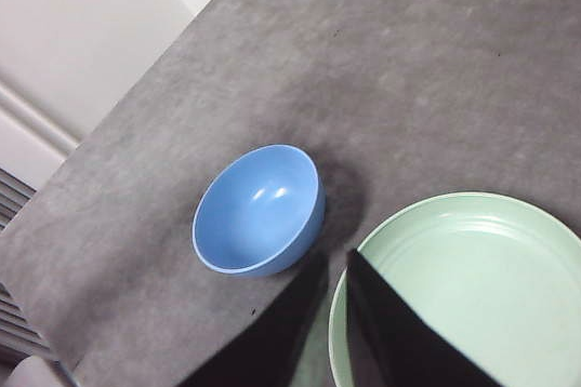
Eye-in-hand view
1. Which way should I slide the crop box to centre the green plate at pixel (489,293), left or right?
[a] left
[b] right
b
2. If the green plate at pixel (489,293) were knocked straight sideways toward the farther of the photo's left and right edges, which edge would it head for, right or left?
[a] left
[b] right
a
